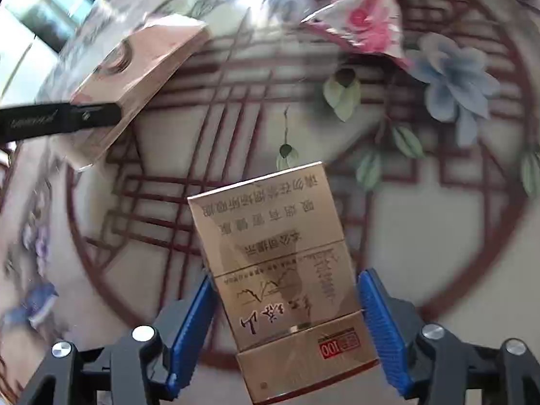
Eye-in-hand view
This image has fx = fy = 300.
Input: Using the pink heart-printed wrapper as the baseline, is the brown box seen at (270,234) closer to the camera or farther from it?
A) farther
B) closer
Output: B)
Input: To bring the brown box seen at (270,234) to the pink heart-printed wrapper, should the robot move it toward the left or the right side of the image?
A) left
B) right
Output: B)
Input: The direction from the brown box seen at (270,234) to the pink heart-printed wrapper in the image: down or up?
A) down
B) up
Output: B)
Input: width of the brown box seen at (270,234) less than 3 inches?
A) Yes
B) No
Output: A)
